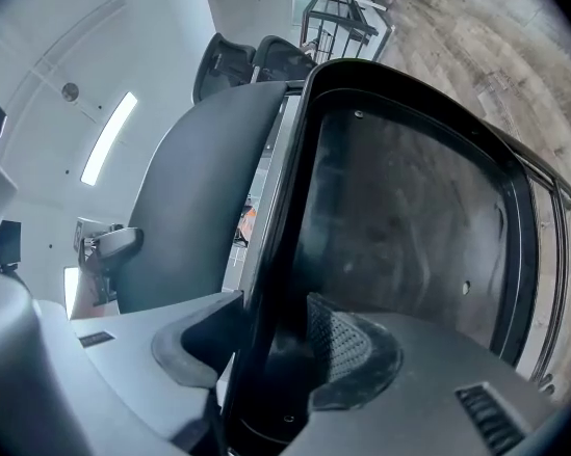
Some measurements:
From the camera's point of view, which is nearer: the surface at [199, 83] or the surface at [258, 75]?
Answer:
The surface at [199, 83] is nearer.
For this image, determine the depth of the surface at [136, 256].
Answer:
It's roughly 6.7 inches from the lens.
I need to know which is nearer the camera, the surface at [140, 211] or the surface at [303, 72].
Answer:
The surface at [140, 211], it seems.
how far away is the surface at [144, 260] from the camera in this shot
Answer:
Roughly 6.7 inches from the viewpoint.
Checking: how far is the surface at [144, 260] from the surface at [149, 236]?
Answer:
I get 1.4 inches.
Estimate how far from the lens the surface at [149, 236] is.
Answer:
Approximately 6.9 inches.
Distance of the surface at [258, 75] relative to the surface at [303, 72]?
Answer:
About 8.1 inches, straight-line.
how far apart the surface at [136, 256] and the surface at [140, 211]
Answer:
It's about 2.6 inches.
